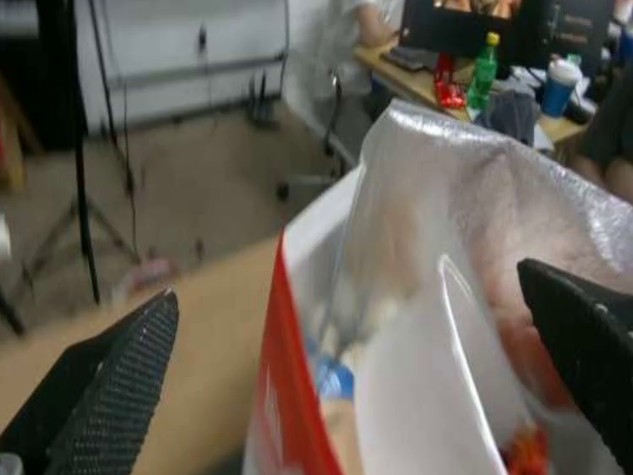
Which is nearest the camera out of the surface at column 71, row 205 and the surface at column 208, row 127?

surface at column 71, row 205

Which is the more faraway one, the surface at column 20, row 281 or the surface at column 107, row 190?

surface at column 107, row 190

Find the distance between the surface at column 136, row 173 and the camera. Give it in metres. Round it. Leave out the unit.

2.0

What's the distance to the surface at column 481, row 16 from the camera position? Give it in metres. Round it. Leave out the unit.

1.2

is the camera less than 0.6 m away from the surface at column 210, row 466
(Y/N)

Y

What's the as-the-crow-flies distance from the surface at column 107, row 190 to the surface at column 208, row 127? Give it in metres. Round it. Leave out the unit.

0.6

